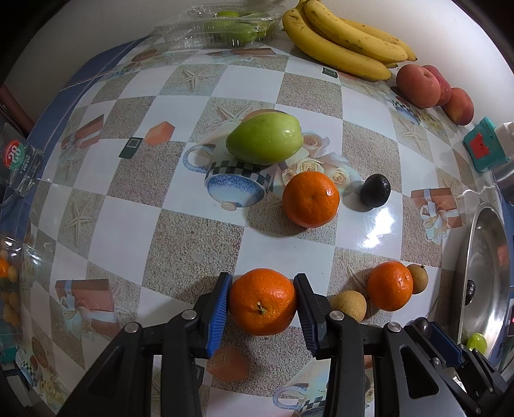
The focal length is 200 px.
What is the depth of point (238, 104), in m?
0.164
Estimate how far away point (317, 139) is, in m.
0.158
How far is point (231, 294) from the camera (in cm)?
10.5
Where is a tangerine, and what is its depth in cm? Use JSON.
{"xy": [262, 302], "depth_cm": 9.6}
